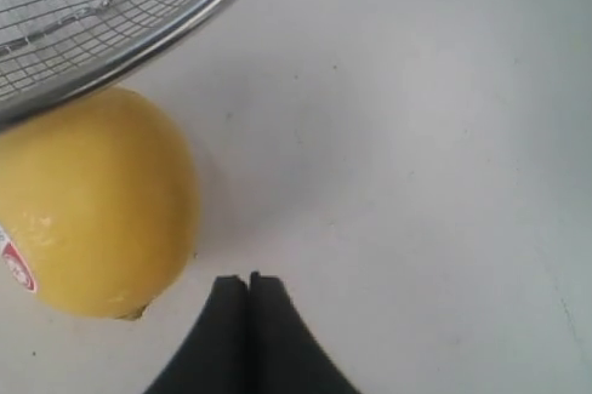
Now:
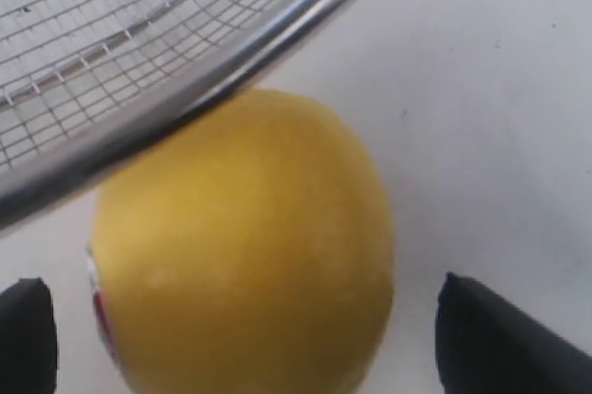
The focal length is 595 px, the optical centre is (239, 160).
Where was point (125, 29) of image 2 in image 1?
[25, 37]
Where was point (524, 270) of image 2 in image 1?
[297, 233]
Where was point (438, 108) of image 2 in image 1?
[252, 120]
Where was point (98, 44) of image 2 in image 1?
[3, 45]
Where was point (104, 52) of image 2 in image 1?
[8, 52]
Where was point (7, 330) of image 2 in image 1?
on the gripper
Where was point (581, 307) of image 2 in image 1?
[331, 258]
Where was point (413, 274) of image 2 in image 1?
[223, 230]
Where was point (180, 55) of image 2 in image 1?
[67, 60]
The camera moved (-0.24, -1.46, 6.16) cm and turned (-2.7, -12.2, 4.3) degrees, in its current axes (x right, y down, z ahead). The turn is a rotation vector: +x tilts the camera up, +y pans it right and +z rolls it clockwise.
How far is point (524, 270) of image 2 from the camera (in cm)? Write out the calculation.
Match in image 1: (297, 233)
Lens distortion: small
With the camera's turn undone = (297, 233) rotated by (2.7, 12.2, -4.3) degrees = (434, 198)
Shift in x = 434 - 524 = -90 px
Pixels from centre = 434 - 239 = 195 px
Depth = (focal length * move right - pixels from centre * move ahead) / shift = (595 * (-0.24) - 195 * 6.16) / (-90) = (-142.8 - 1201.2) / (-90) = -1344 / (-90) = 14.9 cm
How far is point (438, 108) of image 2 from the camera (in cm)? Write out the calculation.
Match in image 1: (252, 120)
Lens distortion: small
With the camera's turn undone = (252, 120) rotated by (2.7, 12.2, -4.3) degrees = (377, 84)
Shift in x = 377 - 438 = -61 px
Pixels from centre = 377 - 239 = 138 px
Depth = (focal length * move right - pixels from centre * move ahead) / shift = (595 * (-0.24) - 138 * 6.16) / (-61) = (-142.8 - 850.08) / (-61) = -992.88 / (-61) = 16.3 cm
